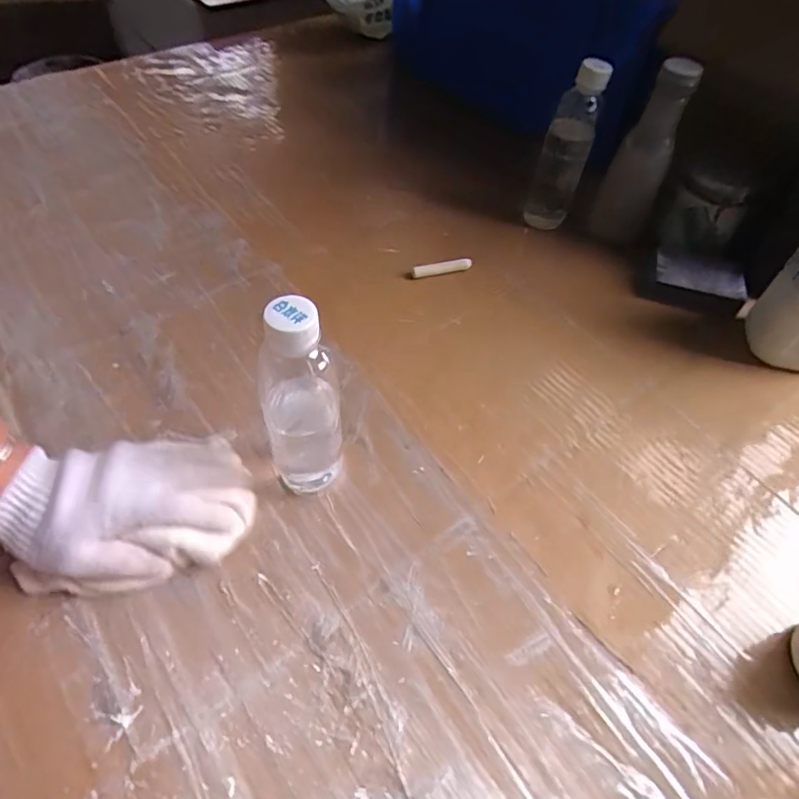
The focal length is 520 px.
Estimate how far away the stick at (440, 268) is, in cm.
59.9
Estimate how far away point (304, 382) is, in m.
0.35
